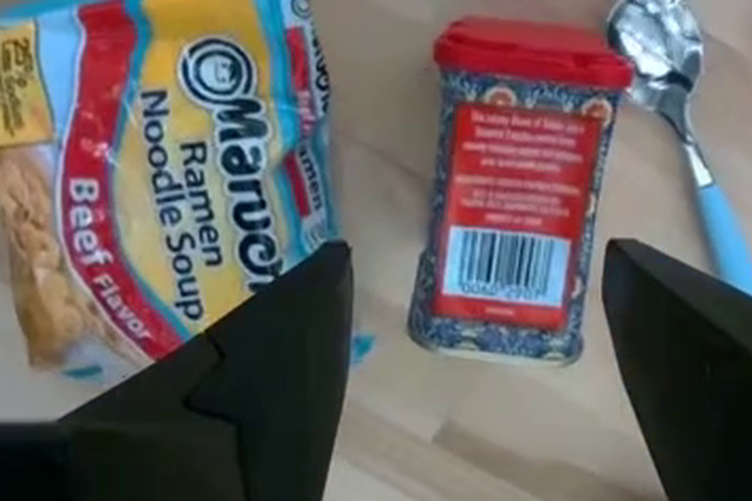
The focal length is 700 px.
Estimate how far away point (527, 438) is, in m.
0.261
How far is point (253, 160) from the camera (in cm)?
19.5
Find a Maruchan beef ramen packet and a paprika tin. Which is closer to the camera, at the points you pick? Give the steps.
Maruchan beef ramen packet: at (141, 88), depth ≈ 19.5 cm
Paprika tin: at (532, 73), depth ≈ 15.7 cm
Depths: 15.7 < 19.5
Closer to the camera: paprika tin
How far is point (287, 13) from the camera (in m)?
0.187
